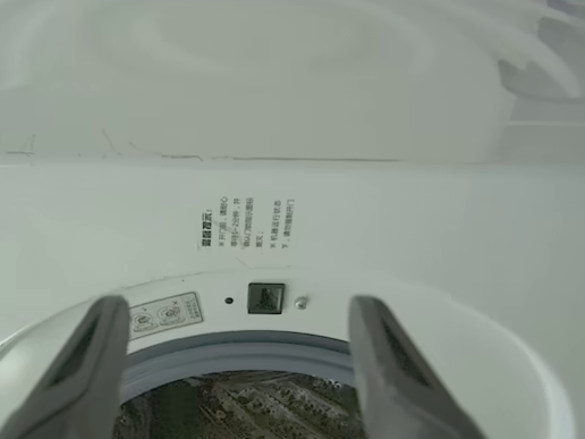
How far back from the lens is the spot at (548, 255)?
32.0 cm, roughly.
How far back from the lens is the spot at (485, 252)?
31.3 cm, roughly.
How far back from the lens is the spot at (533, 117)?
35.1 cm, roughly.
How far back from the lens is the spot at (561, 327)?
34.9 cm, roughly.
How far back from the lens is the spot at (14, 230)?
27.2 cm, roughly.
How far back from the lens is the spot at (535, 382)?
39.5 cm, roughly.
